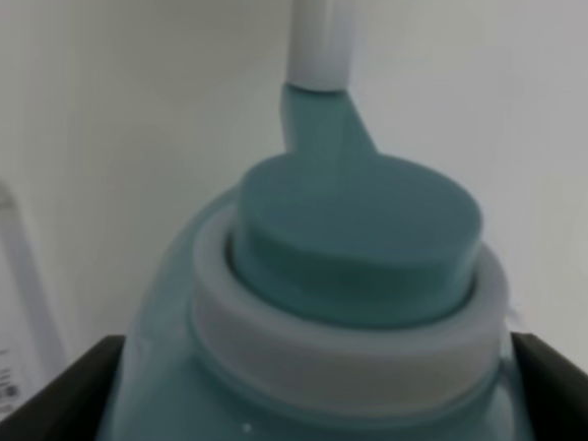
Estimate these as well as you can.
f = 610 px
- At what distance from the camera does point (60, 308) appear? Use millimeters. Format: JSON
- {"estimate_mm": 364}
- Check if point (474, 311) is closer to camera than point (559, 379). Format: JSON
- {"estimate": false}
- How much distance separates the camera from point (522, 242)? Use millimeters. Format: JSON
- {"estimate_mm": 327}
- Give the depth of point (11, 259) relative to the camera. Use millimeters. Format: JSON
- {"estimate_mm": 365}
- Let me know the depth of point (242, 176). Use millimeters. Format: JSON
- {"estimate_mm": 344}
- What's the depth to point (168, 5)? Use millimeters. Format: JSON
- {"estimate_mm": 348}
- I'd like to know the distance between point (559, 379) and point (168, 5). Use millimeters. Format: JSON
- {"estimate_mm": 307}
